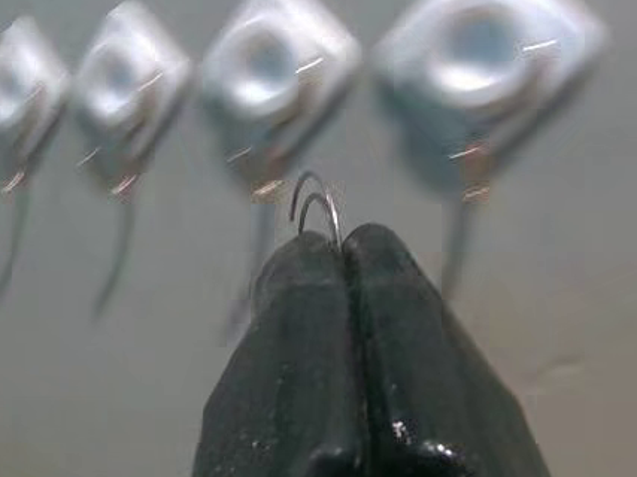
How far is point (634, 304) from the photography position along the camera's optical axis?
13.8 centimetres

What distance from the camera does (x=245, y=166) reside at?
182 millimetres

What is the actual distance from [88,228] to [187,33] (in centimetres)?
8.3

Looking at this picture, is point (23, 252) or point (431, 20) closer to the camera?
point (431, 20)

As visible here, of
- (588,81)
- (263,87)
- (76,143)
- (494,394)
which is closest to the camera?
(494,394)

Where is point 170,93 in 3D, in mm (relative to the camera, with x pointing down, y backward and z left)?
(-47, -191, 48)

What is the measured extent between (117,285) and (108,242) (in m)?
0.016

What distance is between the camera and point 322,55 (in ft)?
0.537

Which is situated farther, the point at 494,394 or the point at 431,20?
the point at 431,20

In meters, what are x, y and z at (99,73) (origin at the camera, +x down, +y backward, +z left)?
(-0.057, -0.206, 0.076)

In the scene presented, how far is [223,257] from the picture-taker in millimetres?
194

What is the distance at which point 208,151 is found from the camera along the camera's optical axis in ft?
0.618

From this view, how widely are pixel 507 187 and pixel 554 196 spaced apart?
0.011m

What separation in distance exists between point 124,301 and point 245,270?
57 millimetres

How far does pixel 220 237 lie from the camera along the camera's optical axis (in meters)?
0.193

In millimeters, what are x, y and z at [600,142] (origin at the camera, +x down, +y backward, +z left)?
(-21, -135, -62)

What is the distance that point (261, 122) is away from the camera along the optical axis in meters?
0.176

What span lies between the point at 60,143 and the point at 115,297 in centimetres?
6.1

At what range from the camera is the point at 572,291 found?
14.4cm

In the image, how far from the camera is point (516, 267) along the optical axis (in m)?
0.149

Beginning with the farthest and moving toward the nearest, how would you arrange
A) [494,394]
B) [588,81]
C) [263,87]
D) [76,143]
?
[76,143], [263,87], [588,81], [494,394]
